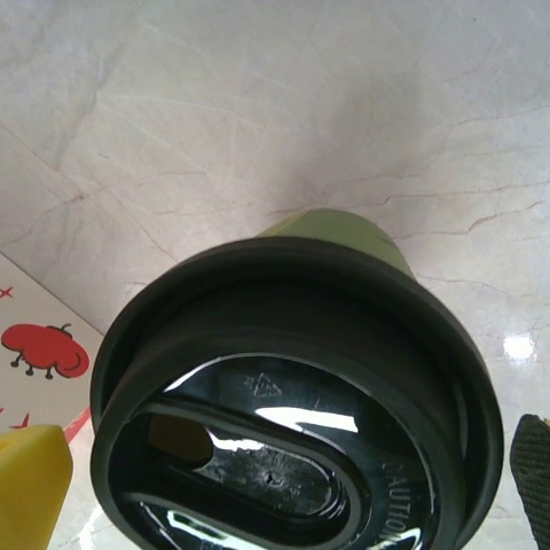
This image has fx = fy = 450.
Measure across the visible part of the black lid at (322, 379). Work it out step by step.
Actual span ≈ 8.0 cm
Edge pixels: (92, 379), (489, 379)
Span in pixels = 489 − 92 = 397 px
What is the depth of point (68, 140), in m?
0.199
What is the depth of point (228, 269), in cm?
8.5
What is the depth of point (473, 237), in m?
0.180
